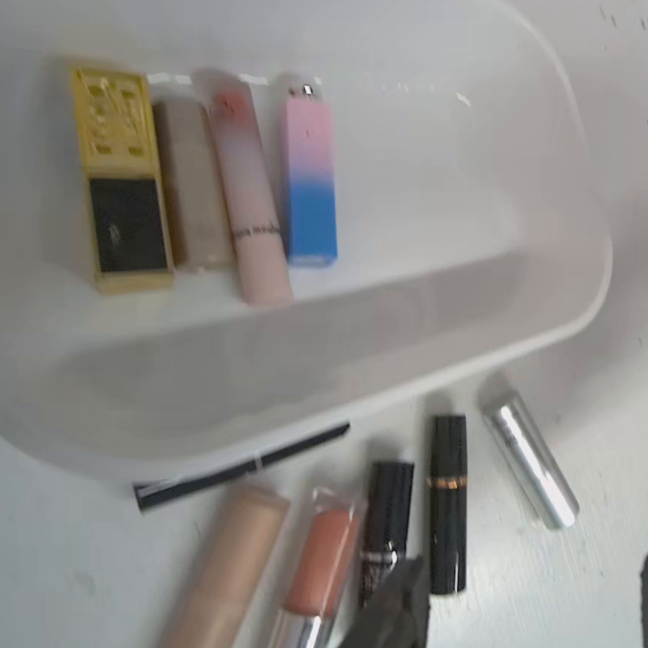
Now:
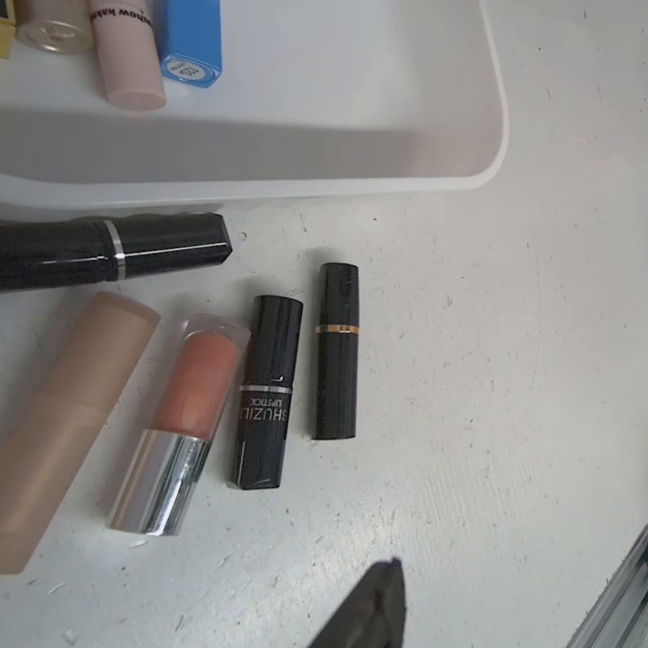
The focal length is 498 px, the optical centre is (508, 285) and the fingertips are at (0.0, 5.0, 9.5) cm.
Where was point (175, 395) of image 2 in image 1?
[304, 578]
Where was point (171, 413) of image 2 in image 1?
[300, 595]
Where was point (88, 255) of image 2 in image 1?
[236, 468]
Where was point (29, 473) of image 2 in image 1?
out of view
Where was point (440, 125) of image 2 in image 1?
[542, 249]
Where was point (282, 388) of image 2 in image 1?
[396, 555]
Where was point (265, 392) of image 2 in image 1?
[380, 560]
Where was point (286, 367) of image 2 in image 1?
[399, 532]
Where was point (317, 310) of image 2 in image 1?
[428, 463]
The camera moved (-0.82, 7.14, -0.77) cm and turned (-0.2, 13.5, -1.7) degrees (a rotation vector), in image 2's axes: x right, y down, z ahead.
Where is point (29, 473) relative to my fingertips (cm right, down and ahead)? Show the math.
Same point in image 1: out of view, so can't triangulate
Depth by eye ≈ 15.9 cm
Right of the camera ≈ -15.4 cm
Down from the camera ≈ 5.6 cm
Offset = (right, down, depth) - fingertips = (-15.4, 5.6, 15.9) - (0.0, 5.0, 9.5) = (-15.4, 0.6, 6.4) cm
Between the fingers? no
